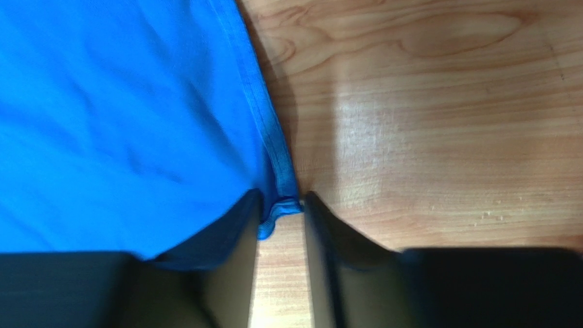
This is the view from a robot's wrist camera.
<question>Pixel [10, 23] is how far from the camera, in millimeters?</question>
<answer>About 121 mm from the camera.</answer>
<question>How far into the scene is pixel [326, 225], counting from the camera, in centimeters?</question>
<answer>Close to 10.0 cm.</answer>
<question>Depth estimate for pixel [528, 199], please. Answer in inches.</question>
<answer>It's 5.9 in away.</answer>
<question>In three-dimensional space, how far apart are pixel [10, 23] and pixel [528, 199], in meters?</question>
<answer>Best guess: 0.238 m.</answer>
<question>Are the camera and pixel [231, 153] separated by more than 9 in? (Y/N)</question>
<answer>N</answer>
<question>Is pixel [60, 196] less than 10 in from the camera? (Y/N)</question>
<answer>Y</answer>
